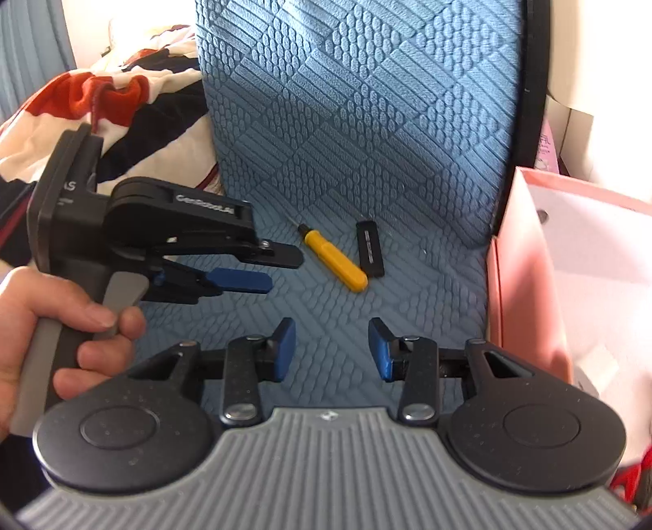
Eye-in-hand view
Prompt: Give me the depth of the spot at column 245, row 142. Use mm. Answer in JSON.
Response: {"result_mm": 346}

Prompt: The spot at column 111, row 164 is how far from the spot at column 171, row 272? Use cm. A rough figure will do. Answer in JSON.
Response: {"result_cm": 17}

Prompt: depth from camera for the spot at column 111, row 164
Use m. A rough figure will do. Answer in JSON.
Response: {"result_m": 0.26}

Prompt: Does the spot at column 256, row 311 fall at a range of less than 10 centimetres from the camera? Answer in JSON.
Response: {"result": false}

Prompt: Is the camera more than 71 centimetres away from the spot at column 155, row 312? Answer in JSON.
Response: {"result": false}

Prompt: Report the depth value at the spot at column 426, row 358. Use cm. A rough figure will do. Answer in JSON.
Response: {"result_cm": 8}

